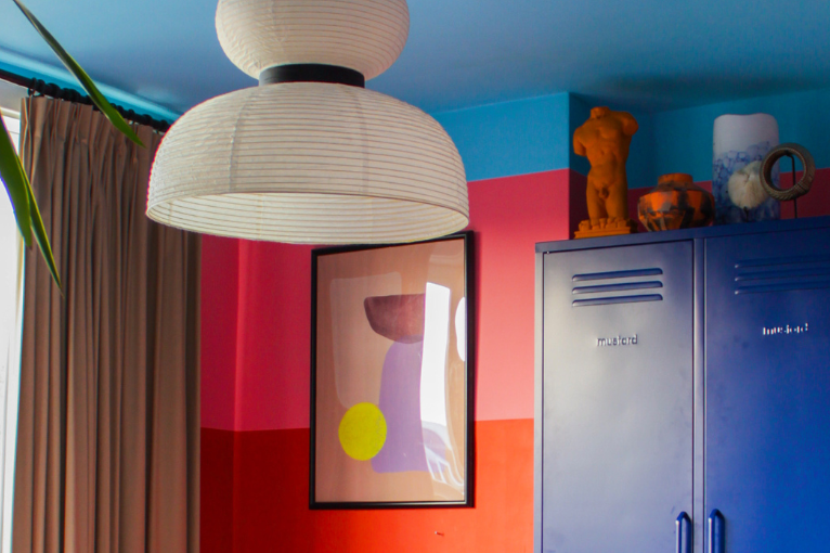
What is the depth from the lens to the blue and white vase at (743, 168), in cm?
389.3
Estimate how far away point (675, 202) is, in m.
3.89
